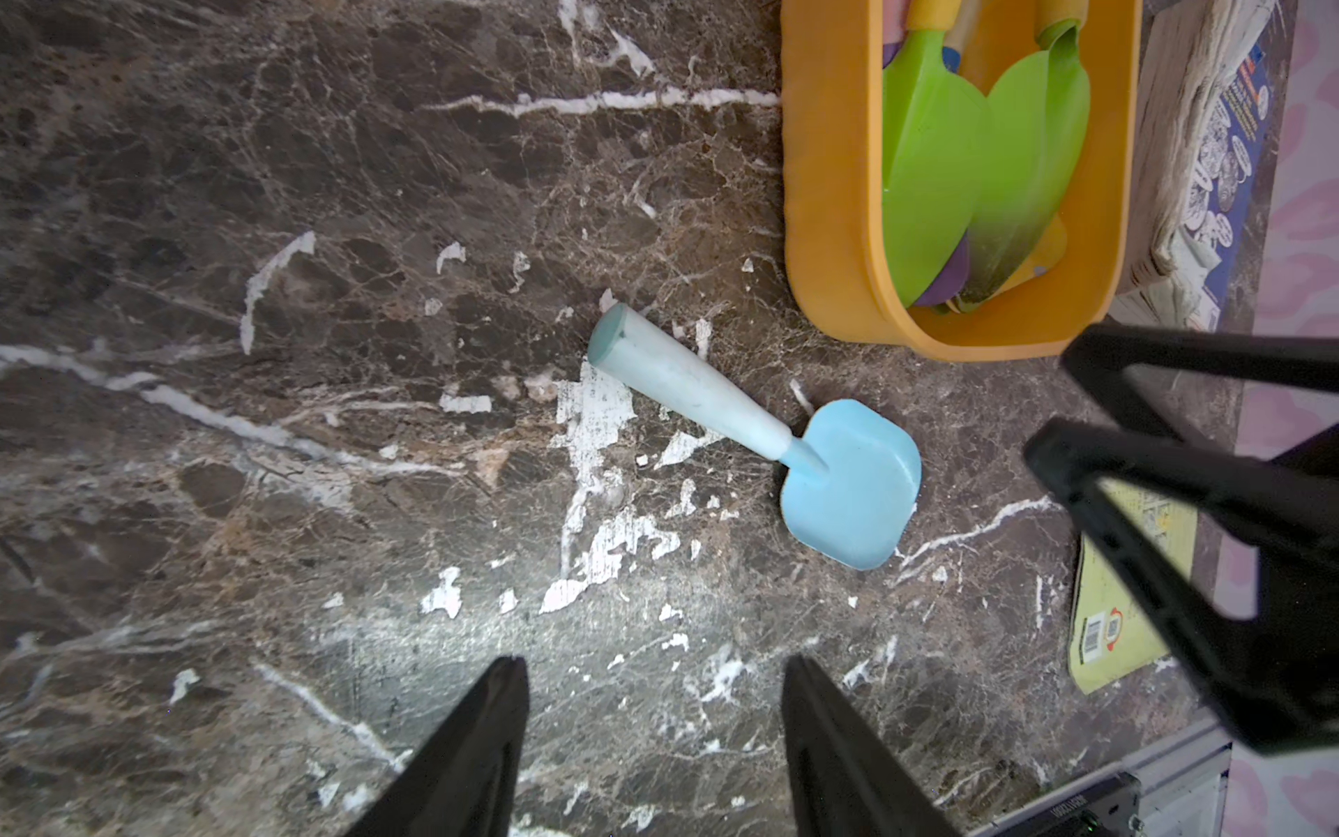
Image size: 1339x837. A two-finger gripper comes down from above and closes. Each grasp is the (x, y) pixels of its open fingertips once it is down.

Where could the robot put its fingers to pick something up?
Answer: [[750, 478], [782, 400]]

